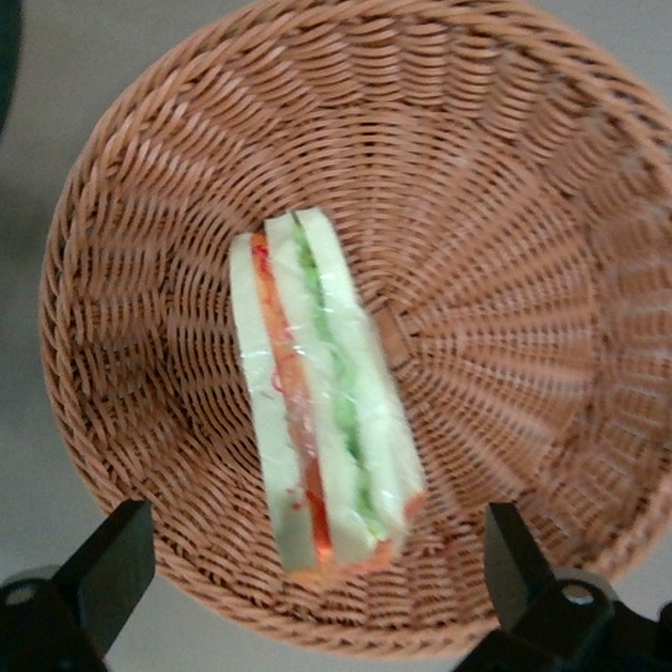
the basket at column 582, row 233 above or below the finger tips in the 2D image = above
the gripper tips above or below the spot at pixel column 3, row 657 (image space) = above
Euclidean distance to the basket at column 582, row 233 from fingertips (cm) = 17.6
